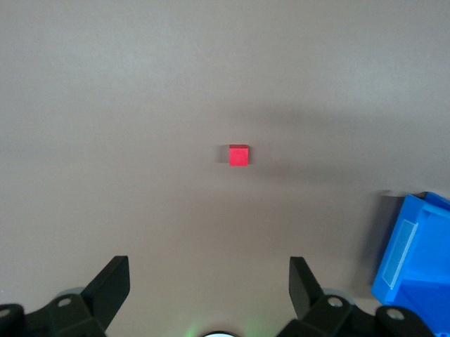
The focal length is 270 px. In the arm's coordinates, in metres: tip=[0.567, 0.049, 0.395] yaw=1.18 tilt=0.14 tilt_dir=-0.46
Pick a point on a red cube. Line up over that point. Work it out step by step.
Red cube: at (239, 155)
Where the gripper would land: (223, 158)
Gap right in the image: about 0.031 m
Gap up in the image: about 0.011 m
Image right, in the arm's axes = (cos(yaw), sin(yaw)) = (cos(1.18), sin(1.18)) = (0.381, 0.925)
Image up, in the arm's axes = (-sin(yaw), cos(yaw)) = (-0.925, 0.381)
Move = gap right * image right + gap up * image up = 0.031 * (0.381, 0.925) + 0.011 * (-0.925, 0.381) = (0.002, 0.033) m
New position = tip + move = (0.567, 0.049) + (0.002, 0.033) = (0.569, 0.082) m
Length of the move = sqrt(0.002^2 + 0.033^2) = 0.033 m
Lined up to begin with (within 0.02 m)? 0.033 >= 0.02, so no
